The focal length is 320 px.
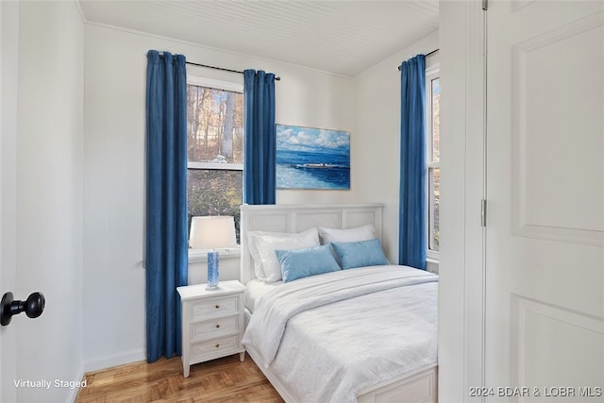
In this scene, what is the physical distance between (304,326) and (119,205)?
1.85 meters

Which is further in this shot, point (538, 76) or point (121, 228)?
point (121, 228)

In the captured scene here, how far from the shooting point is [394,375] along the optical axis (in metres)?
1.46

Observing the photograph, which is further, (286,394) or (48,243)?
(286,394)

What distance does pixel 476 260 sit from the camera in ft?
3.54

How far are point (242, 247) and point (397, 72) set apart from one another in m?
2.26

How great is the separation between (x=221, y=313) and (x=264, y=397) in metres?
0.69

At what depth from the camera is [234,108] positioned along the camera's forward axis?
3.18 metres

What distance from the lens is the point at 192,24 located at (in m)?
2.58

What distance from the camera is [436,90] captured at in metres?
2.93

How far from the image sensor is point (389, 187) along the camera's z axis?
326 cm

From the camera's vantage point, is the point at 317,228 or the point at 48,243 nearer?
the point at 48,243

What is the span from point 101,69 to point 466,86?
2708mm

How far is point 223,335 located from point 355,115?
2703 millimetres

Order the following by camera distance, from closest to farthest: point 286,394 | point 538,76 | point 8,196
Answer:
1. point 8,196
2. point 538,76
3. point 286,394

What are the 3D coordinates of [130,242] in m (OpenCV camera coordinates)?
(-1.43, 0.34, 2.66)

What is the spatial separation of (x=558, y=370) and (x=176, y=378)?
2384 millimetres

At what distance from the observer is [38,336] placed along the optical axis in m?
1.44

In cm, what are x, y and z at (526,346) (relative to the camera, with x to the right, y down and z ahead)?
(67, 43, 95)

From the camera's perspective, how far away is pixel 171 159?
268 cm

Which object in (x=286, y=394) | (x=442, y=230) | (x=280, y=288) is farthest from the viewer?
(x=280, y=288)

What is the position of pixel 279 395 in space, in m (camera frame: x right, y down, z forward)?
(-0.15, 1.32, 2.16)

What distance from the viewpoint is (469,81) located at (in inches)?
43.5
